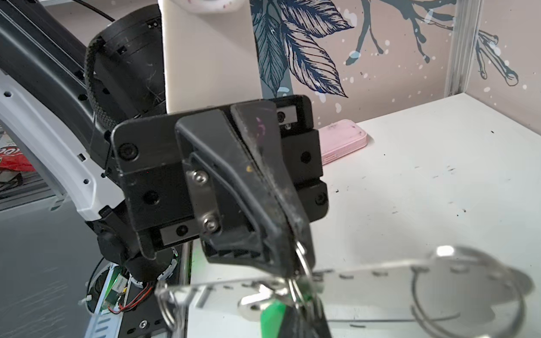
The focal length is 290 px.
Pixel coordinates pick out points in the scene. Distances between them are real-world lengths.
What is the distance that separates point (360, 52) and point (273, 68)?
0.219 meters

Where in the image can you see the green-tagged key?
(275, 323)

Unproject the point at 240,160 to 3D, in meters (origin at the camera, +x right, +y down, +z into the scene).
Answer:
(-0.010, -0.003, 0.102)

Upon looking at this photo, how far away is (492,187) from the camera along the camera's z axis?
1.522ft

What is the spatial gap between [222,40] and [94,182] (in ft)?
0.973

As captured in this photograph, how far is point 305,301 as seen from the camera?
88 mm

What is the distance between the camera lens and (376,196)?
51.0 cm

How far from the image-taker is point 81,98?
10.34 inches

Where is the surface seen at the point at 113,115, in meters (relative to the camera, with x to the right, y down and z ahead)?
(-0.120, -0.040, 0.239)

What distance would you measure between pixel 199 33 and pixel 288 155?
0.072 metres

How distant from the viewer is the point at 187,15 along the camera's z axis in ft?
0.417

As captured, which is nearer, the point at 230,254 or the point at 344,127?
the point at 230,254

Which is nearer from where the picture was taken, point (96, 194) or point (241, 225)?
point (241, 225)

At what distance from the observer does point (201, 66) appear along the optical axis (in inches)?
5.64

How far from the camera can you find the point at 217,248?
5.19 inches

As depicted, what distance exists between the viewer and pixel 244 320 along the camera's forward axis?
406 millimetres

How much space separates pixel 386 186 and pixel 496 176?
7.66 inches

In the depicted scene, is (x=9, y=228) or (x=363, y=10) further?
(x=9, y=228)
